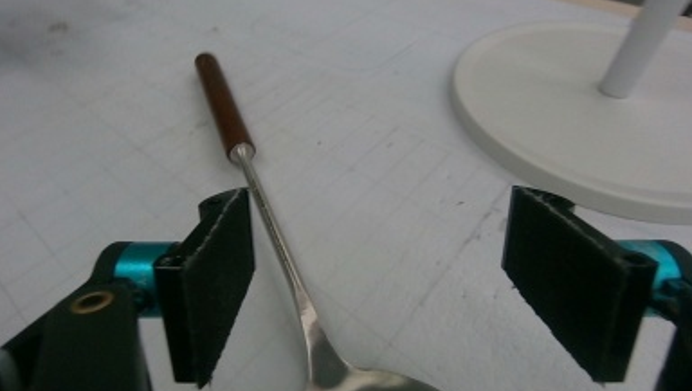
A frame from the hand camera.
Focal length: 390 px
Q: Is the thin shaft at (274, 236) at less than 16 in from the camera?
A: Yes.
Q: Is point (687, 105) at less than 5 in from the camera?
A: No.
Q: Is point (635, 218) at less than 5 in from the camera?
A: No.
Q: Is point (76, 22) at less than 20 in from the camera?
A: Yes.
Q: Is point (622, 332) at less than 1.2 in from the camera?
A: No.
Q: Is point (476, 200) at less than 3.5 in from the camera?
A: No.
